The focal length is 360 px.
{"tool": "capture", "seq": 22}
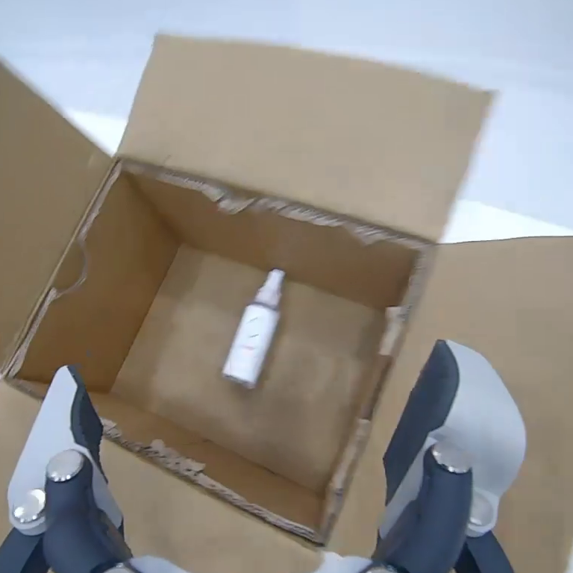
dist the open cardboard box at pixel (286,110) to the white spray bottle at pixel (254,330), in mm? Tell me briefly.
Close to 220 mm.

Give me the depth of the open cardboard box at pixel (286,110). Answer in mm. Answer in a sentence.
The camera is 297 mm from the open cardboard box at pixel (286,110).

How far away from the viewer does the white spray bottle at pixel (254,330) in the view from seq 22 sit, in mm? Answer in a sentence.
The depth is 406 mm.

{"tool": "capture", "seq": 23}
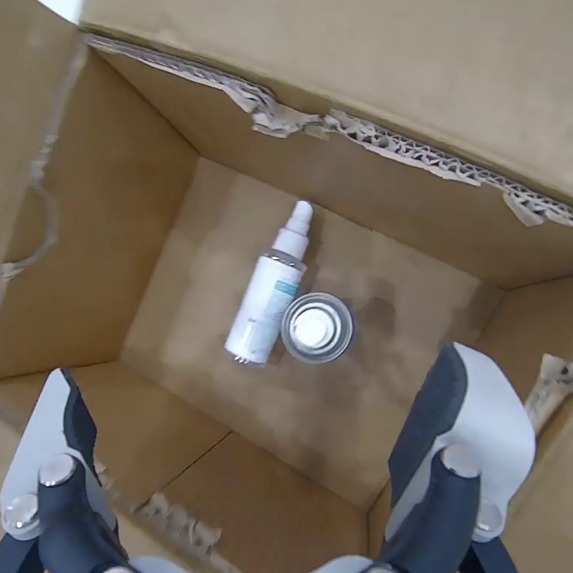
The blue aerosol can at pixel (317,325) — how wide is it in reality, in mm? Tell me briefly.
Looks like 56 mm.

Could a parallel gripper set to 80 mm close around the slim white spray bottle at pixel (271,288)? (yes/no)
yes

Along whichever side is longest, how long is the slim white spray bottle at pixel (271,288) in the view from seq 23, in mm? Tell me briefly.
Best guess, 145 mm.

